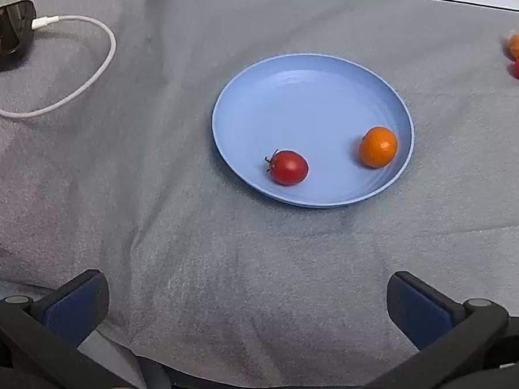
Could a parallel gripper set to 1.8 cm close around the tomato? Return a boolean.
false
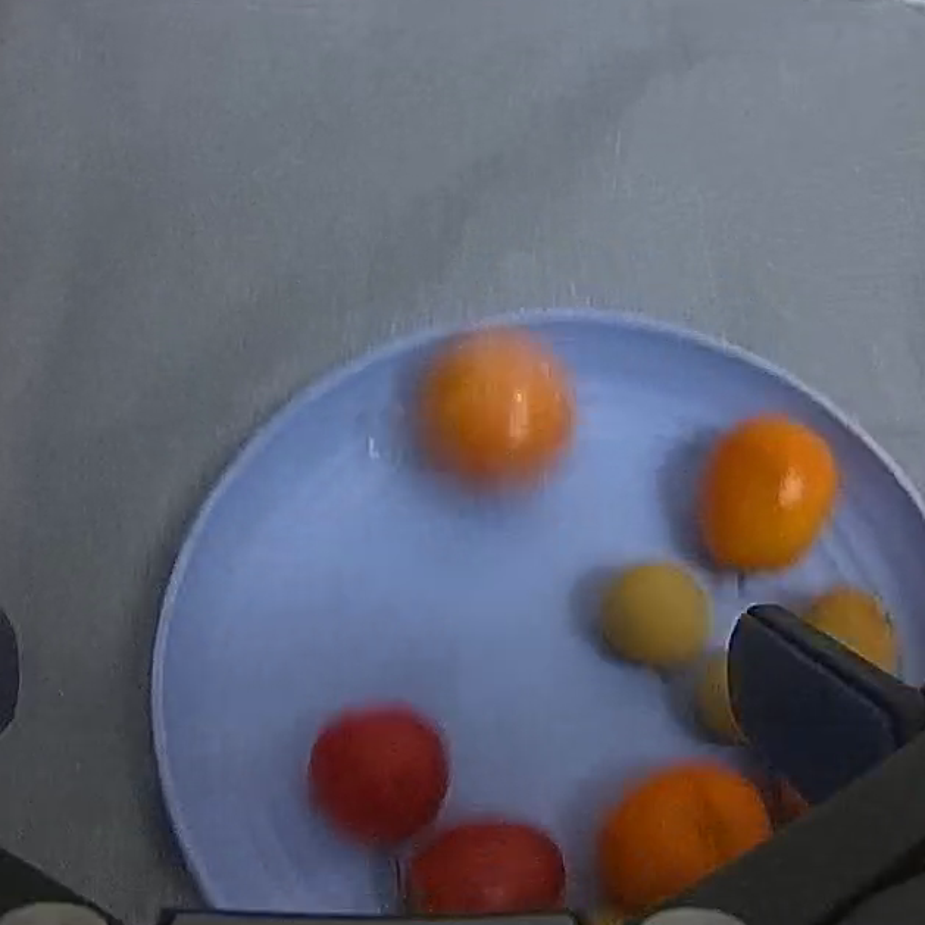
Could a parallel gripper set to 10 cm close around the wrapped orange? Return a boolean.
true
